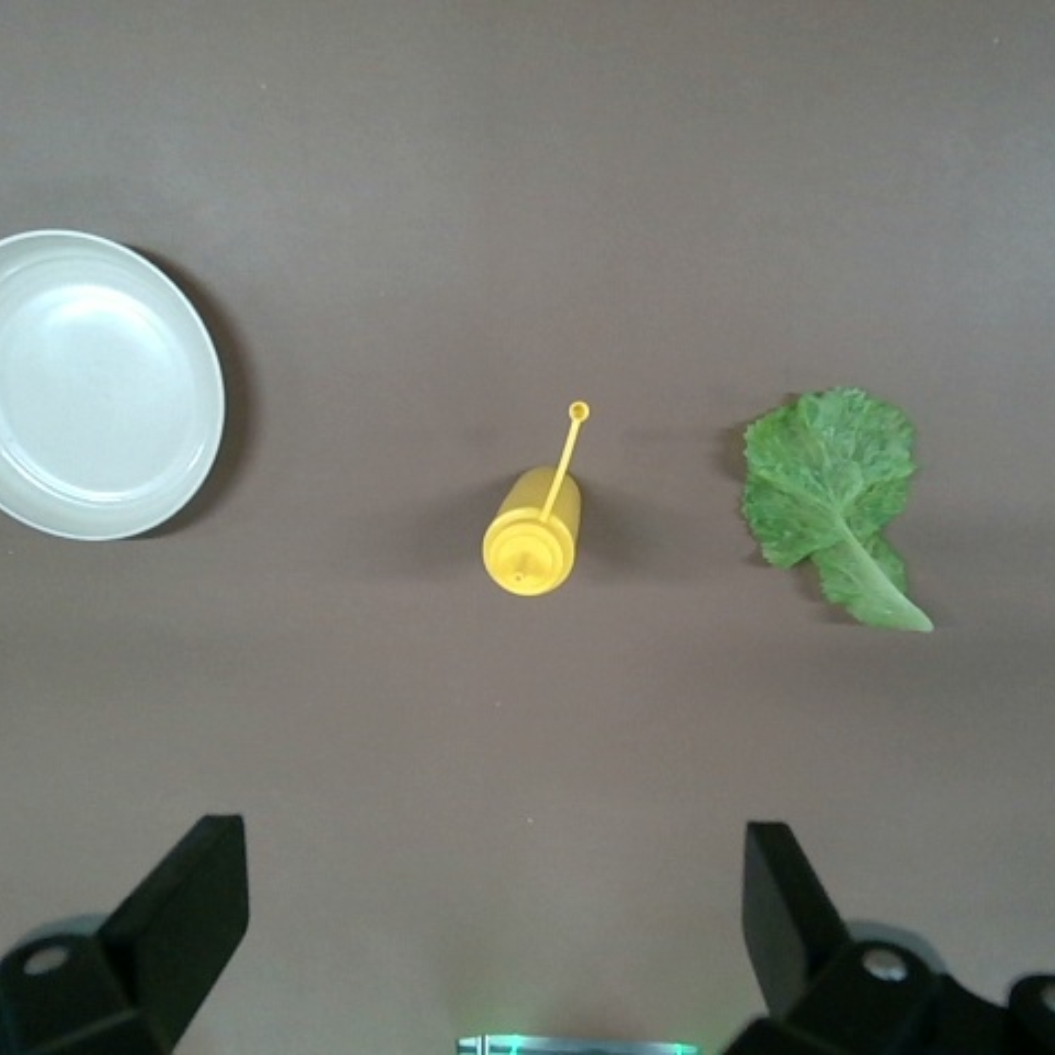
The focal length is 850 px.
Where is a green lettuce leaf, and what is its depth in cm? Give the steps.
Position in the image: (829, 460)
Edges: (820, 393), (842, 605)
Size in pixels = √((842 − 820)² + (605 − 393)²) = 213 px
True size ≈ 13.9 cm
Depth = focal length × true size ÷ size in pixels = 850 × 13.9 ÷ 213 = 55.5 cm
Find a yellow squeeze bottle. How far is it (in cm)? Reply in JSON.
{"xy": [532, 537], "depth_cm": 42.6}
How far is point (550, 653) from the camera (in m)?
0.601
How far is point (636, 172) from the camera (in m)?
0.523
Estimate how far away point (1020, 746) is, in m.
0.602
